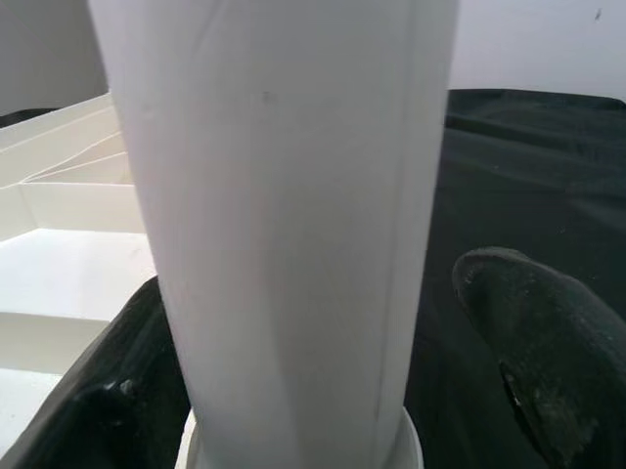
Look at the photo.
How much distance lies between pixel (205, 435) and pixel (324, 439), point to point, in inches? 0.8
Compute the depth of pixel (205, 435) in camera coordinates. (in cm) 6.7
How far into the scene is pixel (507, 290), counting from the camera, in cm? 7.7
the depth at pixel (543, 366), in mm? 66
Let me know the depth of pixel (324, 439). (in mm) 61
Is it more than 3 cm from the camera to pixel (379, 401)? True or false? True.
